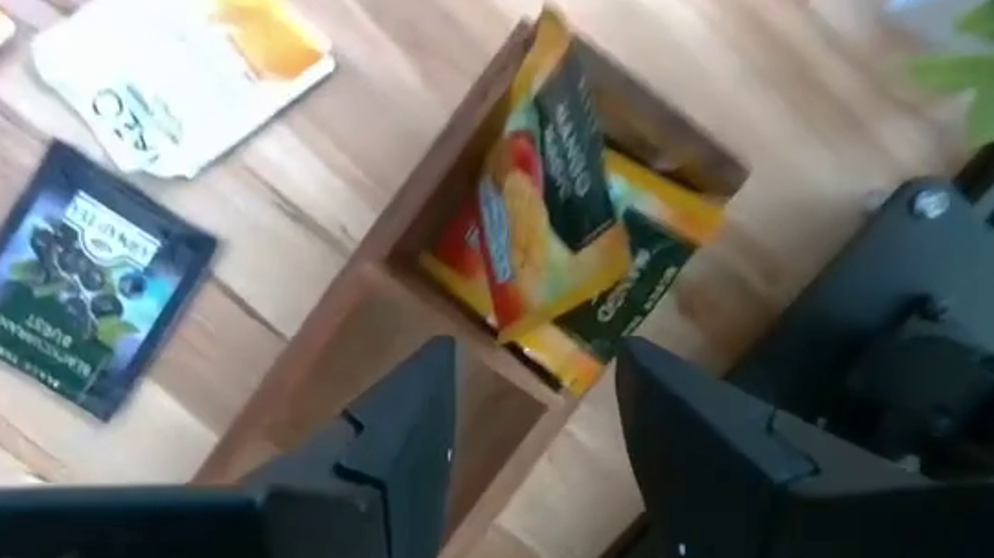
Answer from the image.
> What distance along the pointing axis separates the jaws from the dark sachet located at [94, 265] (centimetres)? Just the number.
9.5
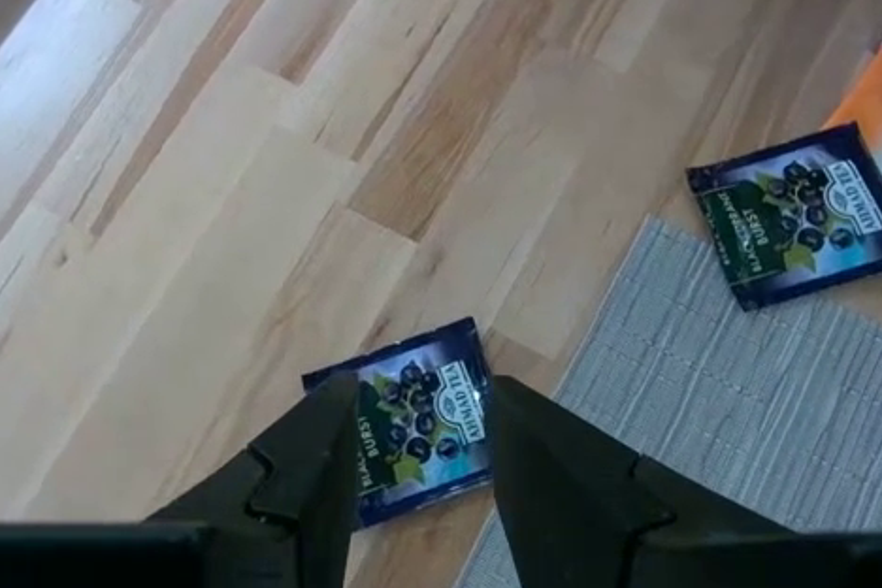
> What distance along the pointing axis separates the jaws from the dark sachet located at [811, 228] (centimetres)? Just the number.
14.8
